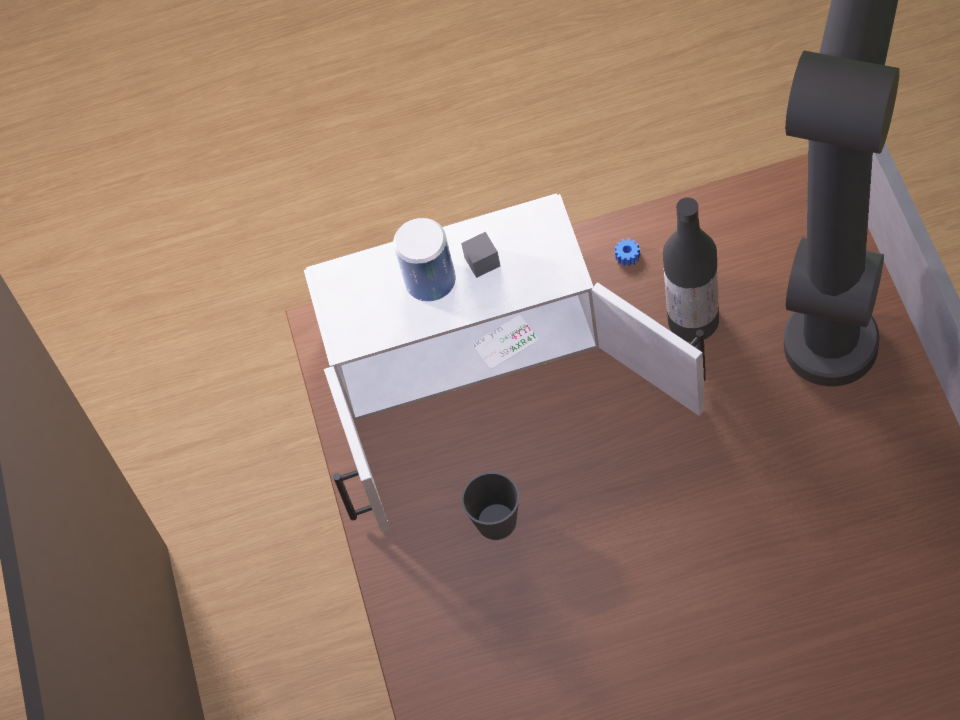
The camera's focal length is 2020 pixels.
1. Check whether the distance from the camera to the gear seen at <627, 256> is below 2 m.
No.
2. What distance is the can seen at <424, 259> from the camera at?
2.77 m.
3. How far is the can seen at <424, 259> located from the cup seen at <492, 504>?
0.37 m.
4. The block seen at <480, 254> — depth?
2.84 m.
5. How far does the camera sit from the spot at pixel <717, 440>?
2.89 m.
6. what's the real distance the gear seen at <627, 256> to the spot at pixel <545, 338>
0.18 m.
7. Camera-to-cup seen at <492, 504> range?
2.88 m.
